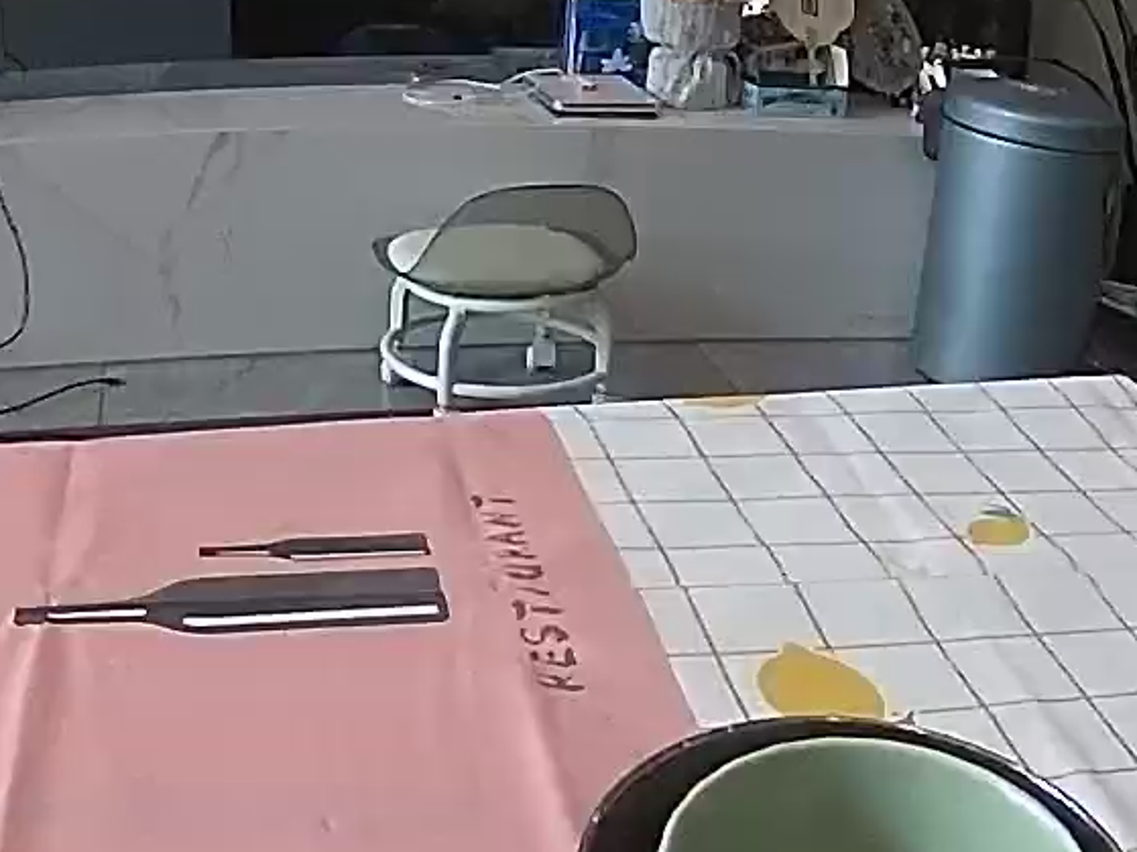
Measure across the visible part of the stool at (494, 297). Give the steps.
True span: about 25.2 cm
Endpoints: (391, 301), (600, 293)
Span in the image = sqrt((600 - 391)^2 + (301 - 293)^2) = 209 px
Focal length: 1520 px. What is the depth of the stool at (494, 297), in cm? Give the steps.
Depth = focal length * true span / span in the image = 1520 * 25.2 / 209 = 183.3 cm
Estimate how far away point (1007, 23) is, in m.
2.093
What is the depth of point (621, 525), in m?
0.691
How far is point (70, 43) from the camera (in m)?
1.979
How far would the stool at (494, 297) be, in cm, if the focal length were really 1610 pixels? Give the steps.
Depth = focal length * true span / span in the image = 1610 * 25.2 / 209 = 194.1 cm
